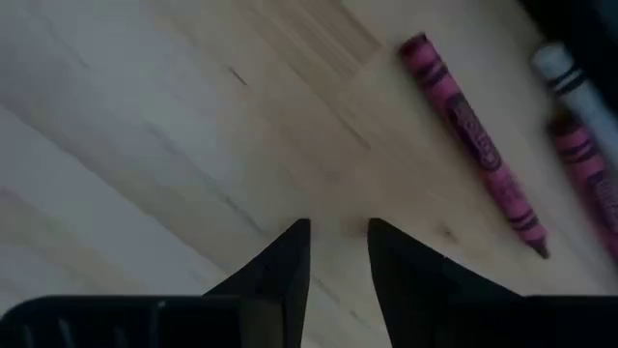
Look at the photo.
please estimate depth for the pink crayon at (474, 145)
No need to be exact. Approximately 101 mm.
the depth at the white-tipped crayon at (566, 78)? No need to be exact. Approximately 96 mm.
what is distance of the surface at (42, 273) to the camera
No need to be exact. Approximately 113 mm.
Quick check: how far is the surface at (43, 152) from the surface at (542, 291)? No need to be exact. Approximately 187 mm.
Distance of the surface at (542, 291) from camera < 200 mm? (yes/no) Yes.
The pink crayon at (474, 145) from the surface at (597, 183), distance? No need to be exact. Approximately 46 mm.
